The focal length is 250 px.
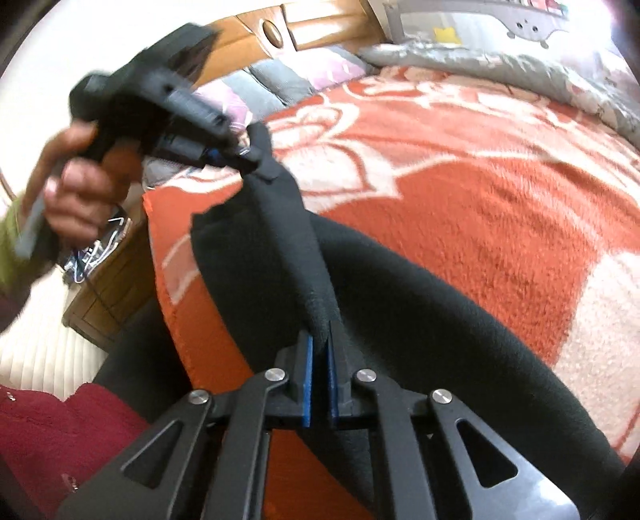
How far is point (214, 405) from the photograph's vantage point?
0.065 meters

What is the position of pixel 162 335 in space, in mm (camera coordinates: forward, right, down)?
(273, -209, 93)

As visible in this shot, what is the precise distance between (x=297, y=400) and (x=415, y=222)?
0.228 meters

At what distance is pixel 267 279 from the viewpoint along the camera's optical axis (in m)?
0.215

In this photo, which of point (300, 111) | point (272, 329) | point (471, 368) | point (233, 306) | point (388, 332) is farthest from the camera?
point (300, 111)

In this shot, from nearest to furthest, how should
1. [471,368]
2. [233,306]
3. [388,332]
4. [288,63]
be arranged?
1. [471,368]
2. [388,332]
3. [233,306]
4. [288,63]

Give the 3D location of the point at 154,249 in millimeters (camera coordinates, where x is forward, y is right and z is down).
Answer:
(406, -321, -31)

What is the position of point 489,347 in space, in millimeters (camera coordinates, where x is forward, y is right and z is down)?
(119, 104, 50)

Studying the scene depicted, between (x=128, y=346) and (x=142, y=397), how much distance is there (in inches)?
3.65

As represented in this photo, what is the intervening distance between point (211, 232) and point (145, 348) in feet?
0.607

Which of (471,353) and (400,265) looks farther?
(400,265)

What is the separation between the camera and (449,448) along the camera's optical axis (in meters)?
0.044

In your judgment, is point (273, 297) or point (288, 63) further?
point (288, 63)

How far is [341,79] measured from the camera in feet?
3.157

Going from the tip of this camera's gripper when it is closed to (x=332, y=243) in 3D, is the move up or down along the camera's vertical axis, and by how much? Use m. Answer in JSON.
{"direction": "up", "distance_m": 0.055}

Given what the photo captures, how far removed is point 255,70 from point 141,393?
50.11 inches

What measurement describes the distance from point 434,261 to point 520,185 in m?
0.189

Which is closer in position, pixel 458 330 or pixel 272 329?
pixel 458 330

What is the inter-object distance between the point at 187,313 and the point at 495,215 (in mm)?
373

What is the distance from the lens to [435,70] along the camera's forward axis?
2.321ft

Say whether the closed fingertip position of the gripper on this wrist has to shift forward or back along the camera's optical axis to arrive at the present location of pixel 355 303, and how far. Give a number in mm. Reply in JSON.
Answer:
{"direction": "forward", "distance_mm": 51}

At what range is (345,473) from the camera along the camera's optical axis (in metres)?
0.107

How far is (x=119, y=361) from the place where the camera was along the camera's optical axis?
0.811 feet

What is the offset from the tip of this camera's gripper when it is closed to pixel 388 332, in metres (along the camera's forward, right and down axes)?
(0.028, 0.046, 0.008)

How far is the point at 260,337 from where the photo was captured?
190mm

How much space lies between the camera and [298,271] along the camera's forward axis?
14.0 centimetres

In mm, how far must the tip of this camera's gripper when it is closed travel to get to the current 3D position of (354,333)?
47
